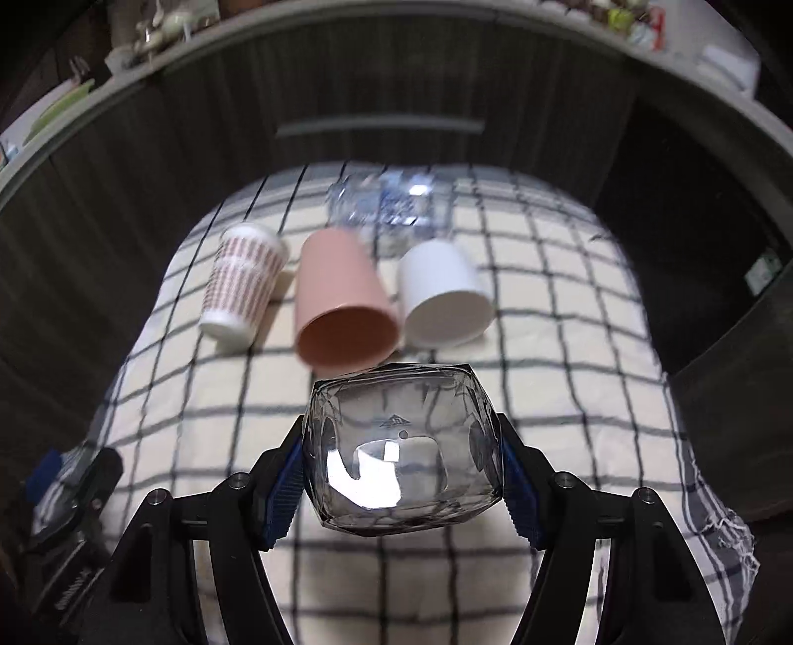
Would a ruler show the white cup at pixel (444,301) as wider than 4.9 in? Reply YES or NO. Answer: NO
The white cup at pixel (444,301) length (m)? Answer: 0.083 m or so.
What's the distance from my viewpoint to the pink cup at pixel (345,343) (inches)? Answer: Looks like 9.0 in.
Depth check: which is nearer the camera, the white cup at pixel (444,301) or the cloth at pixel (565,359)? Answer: It's the white cup.
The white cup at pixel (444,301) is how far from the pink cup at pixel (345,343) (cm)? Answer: About 8.2 cm, straight-line.
